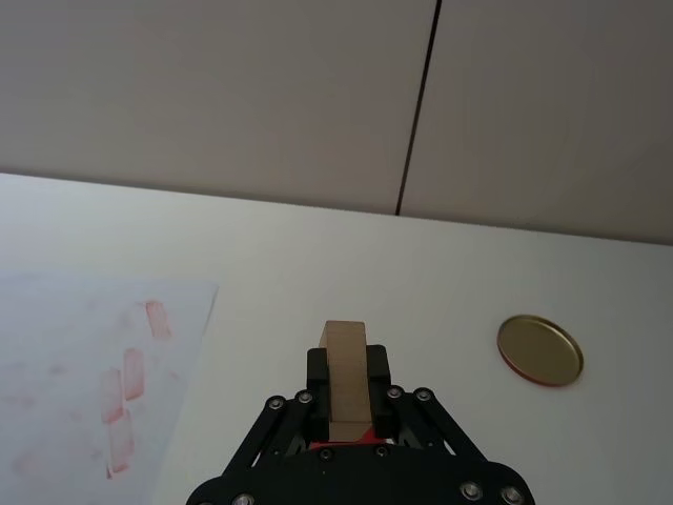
Which one is closer up, the spot at pixel (141, 325) or the spot at pixel (530, 269)?
Answer:
The spot at pixel (141, 325).
what is the distance from camera to the spot at pixel (462, 310) minus the distance to the spot at pixel (41, 440)
Answer:
4.2 in.
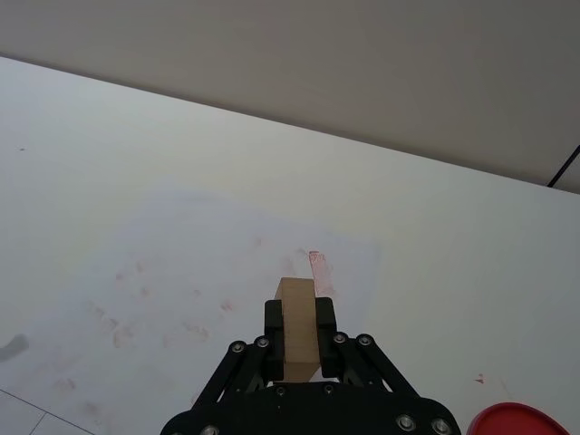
Which one is closer up, the spot at pixel (101, 82) or the spot at pixel (141, 211)?
Answer:
The spot at pixel (141, 211).
what is the distance from camera to the white sheet at (207, 264) minus the distance to the stamp at (296, 325)
Answer:
5.0 in.
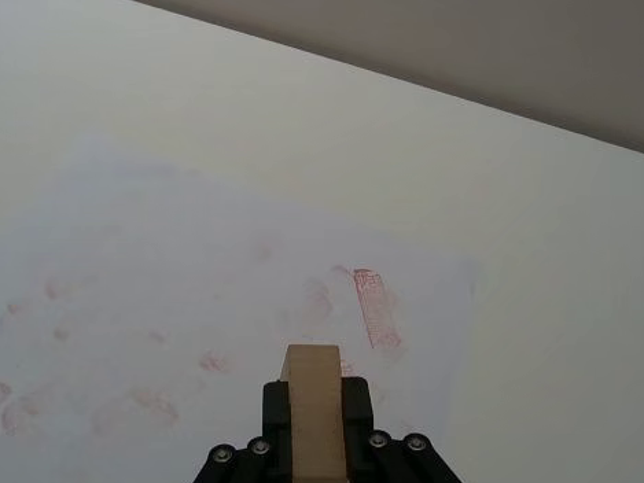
Which one is closer up, the sheet at (125, 301) or the stamp at (312, 419)?
Answer:
The stamp.
what is the distance from camera to the spot at pixel (121, 10) minus the distance to the spot at pixel (128, 210)
Answer:
3.5 in.
